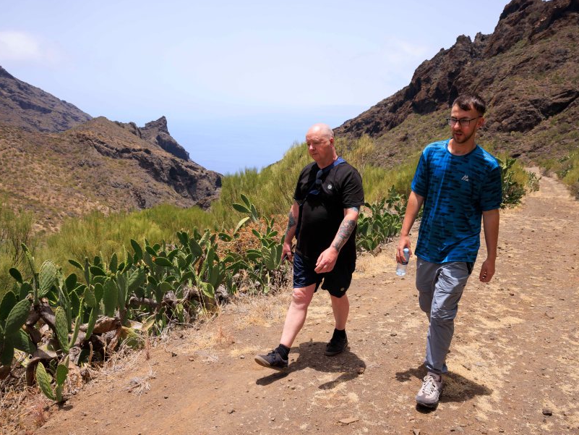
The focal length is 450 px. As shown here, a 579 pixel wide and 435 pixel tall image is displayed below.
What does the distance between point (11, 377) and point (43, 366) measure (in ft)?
1.11

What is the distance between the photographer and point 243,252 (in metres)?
6.20

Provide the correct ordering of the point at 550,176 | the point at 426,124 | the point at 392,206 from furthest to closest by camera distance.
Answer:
the point at 426,124
the point at 550,176
the point at 392,206

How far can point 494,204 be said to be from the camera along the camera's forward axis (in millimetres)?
2677

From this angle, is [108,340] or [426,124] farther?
[426,124]

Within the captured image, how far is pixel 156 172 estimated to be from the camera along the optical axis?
226ft

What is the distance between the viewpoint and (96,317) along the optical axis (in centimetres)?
364

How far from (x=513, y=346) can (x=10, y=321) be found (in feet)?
12.8

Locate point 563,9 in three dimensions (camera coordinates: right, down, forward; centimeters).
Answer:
(3749, -2839, 6160)

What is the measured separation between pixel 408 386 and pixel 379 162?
56.9 metres

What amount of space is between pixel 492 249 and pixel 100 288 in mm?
2897

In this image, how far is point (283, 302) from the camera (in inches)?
196

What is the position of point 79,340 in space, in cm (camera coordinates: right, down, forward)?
(-169, 99, 364)

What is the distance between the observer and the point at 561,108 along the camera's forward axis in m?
46.8

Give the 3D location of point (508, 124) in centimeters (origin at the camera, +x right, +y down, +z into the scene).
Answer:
(2426, -1025, 4989)

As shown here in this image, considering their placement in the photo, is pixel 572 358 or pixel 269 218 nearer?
pixel 572 358

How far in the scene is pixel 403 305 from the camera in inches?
185

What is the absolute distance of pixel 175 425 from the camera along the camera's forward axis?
280cm

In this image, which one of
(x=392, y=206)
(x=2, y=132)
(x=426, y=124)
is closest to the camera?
(x=392, y=206)

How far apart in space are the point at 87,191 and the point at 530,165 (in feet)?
133

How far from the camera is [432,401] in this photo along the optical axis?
2699mm

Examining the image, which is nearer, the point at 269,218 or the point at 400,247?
the point at 400,247

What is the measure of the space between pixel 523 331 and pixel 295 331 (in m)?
2.30
